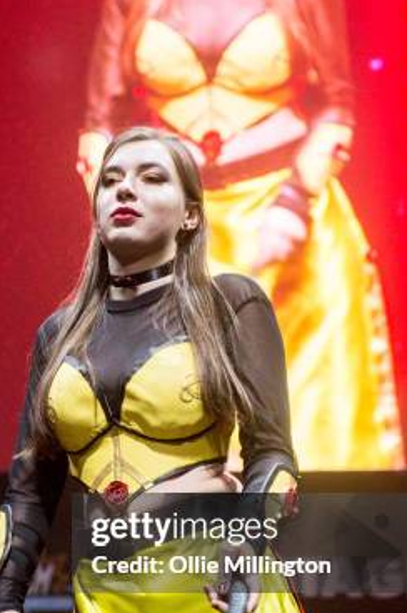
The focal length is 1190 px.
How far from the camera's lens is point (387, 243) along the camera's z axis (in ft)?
10.5

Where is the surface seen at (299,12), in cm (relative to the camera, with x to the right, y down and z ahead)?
(27, -82, 340)

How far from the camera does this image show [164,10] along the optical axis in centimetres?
342

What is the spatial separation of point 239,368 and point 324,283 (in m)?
1.35

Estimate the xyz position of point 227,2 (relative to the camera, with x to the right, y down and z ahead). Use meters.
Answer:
(0.07, -0.85, 3.40)

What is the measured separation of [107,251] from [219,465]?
0.42 m

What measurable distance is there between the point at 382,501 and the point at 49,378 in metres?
1.36

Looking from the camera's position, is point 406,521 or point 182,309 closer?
point 182,309

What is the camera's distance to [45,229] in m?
3.28

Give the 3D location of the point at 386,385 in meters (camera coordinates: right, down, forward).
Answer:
(0.47, 0.20, 3.06)

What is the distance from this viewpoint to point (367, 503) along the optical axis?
2.91 metres

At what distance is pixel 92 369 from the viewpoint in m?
1.86

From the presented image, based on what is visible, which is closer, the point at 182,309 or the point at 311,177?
the point at 182,309

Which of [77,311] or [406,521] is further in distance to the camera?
[406,521]

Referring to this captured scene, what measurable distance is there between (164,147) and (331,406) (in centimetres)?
123

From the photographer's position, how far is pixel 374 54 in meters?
3.36

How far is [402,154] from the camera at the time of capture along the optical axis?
327 cm

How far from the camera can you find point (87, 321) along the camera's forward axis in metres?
1.96

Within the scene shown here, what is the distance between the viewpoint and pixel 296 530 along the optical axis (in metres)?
2.42

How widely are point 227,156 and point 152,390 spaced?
5.05ft

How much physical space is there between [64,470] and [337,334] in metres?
1.28
